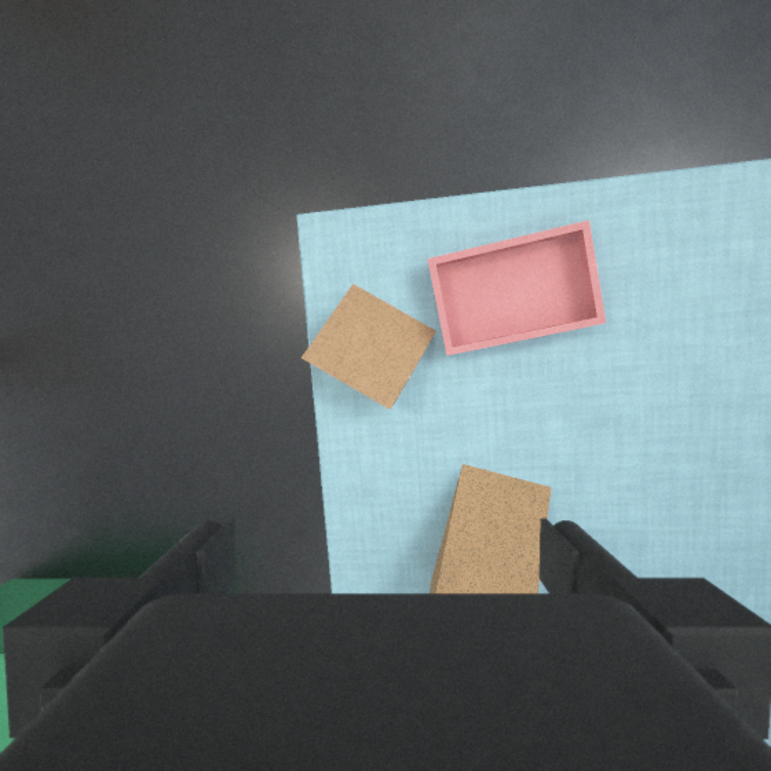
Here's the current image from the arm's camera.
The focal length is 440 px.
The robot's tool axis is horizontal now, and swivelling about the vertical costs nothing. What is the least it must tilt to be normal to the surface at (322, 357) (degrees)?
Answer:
62°.
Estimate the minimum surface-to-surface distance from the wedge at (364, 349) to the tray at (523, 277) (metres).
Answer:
0.005 m.
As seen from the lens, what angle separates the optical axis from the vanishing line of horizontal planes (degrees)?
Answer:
80°.
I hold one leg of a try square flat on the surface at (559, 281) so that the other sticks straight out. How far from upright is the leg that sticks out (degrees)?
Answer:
0°.
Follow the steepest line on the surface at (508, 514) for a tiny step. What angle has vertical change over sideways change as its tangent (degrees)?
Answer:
30°.
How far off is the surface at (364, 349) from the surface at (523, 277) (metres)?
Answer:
0.151 m.
